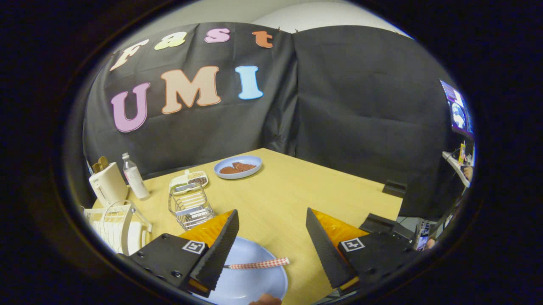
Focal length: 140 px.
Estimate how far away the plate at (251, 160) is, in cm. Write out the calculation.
Real size: about 20.6 cm
Opposite edges: (214, 170), (262, 164)
Apparent size = sqrt((262 - 214)^2 + (170 - 164)^2) = 48 px
Distance = focal length * real size / apparent size = 140 * 20.6 / 48 = 60.1 cm
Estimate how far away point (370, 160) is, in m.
0.761
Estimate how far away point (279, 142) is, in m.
1.068
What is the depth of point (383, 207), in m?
0.221
